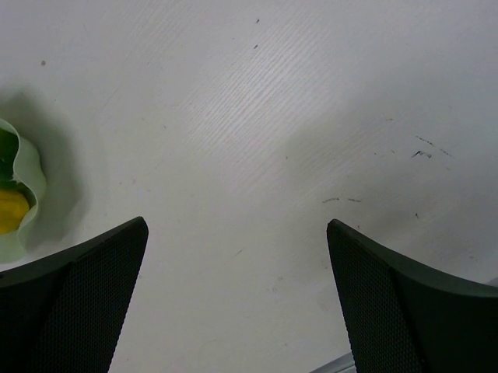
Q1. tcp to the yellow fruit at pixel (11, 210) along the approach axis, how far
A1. 14.2 centimeters

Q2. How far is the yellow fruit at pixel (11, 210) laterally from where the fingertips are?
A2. 30.2 centimeters left

